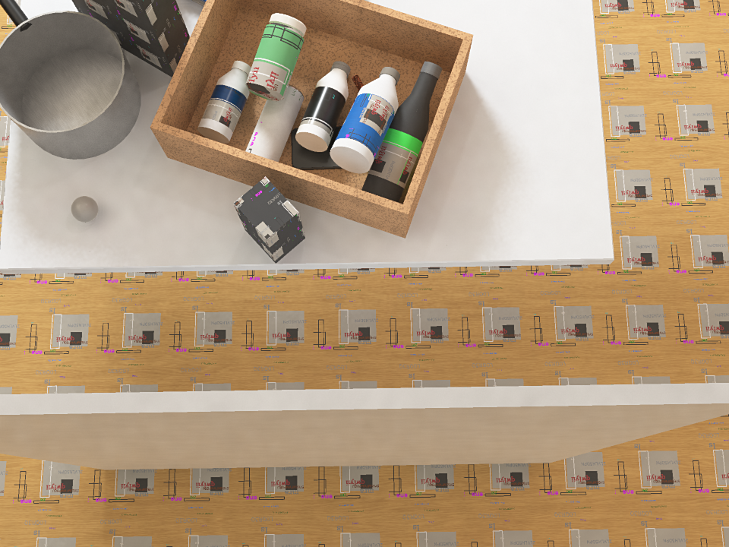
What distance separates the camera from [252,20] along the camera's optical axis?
5.029 ft

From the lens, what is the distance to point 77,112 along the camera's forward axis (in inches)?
58.80

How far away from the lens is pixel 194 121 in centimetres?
148.9

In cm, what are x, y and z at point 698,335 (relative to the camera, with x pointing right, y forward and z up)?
(75.2, 209.5, -13.9)

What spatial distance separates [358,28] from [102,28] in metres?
0.394

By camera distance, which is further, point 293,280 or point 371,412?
point 293,280

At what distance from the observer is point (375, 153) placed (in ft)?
4.435

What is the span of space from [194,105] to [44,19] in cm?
25.7

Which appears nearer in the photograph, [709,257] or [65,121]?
[65,121]

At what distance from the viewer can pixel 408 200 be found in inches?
52.36

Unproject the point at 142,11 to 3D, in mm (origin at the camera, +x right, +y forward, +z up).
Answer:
(-313, 1308, 369)

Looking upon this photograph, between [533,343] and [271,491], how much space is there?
0.666m

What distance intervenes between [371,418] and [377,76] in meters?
0.693

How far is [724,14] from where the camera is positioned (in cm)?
229.2

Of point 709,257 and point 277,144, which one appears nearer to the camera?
point 277,144

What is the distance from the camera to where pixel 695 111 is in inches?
87.77

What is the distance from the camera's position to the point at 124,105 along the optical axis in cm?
142.4
